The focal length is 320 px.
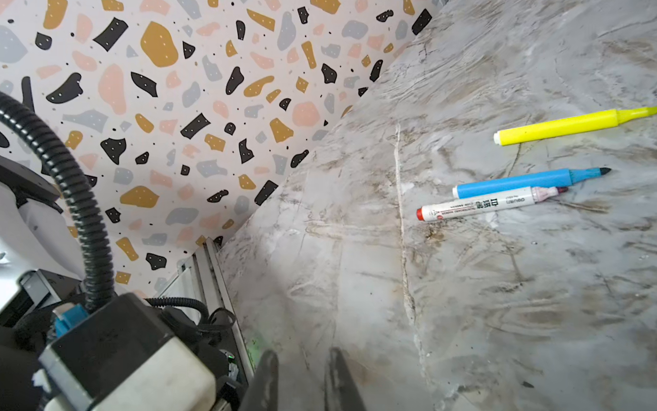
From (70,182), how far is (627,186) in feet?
1.22

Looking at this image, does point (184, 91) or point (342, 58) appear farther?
point (342, 58)

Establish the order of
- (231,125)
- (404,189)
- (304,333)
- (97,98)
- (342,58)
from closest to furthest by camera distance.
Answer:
(304,333)
(404,189)
(97,98)
(231,125)
(342,58)

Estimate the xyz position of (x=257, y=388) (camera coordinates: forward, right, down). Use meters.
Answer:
(0.079, -0.018, 0.041)

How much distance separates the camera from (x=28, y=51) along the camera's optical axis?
42.9cm

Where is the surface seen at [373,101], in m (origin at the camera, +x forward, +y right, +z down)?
(0.593, 0.080, -0.182)

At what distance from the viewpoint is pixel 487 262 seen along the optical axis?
0.992ft

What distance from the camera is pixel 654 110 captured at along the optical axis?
29.2 cm

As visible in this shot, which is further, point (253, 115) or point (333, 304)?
point (253, 115)

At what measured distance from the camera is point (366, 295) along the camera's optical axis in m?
0.35

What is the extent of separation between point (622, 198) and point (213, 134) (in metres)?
0.56

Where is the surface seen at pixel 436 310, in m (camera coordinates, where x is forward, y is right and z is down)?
(0.303, 0.094, 0.087)

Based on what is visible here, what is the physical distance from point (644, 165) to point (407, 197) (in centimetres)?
20.2

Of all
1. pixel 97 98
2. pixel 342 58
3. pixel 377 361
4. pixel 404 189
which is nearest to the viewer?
pixel 377 361

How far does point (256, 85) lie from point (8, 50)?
37.4 centimetres

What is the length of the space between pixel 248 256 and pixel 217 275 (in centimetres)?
7.0

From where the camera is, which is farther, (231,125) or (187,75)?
(231,125)

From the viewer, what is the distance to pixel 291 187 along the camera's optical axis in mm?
580

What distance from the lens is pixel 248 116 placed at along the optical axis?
61.0cm

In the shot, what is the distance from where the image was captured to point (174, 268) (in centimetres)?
63.6

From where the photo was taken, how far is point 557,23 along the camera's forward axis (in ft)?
1.43

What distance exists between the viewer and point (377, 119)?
54.7 centimetres

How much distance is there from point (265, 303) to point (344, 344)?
14.4 centimetres
